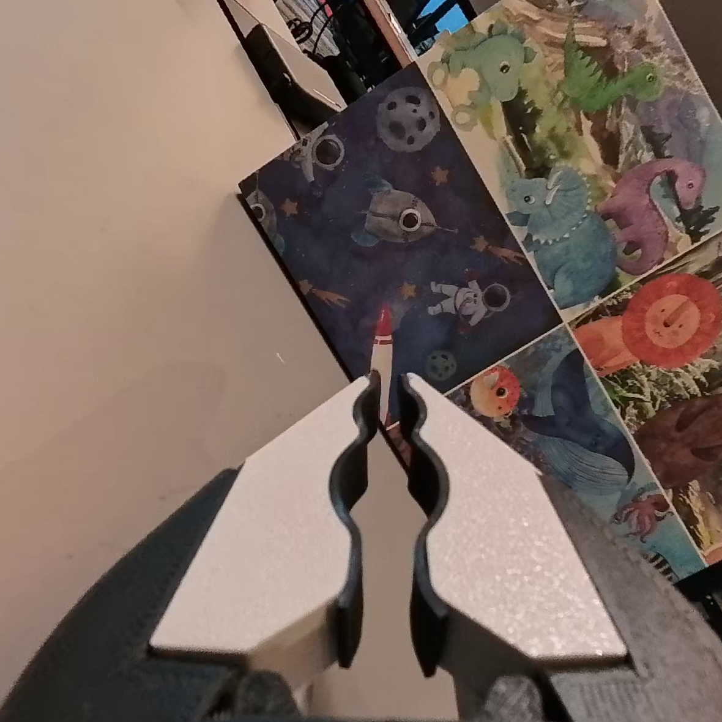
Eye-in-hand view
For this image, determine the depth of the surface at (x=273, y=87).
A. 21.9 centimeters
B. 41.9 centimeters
B
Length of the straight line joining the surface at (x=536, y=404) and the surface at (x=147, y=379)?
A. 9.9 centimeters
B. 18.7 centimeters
B
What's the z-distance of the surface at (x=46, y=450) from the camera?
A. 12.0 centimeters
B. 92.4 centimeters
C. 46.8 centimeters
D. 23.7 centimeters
A
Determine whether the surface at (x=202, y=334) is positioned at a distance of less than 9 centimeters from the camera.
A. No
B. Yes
A
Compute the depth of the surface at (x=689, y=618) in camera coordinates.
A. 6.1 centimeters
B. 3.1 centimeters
A
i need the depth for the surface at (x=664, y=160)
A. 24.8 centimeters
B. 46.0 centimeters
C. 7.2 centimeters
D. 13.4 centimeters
A
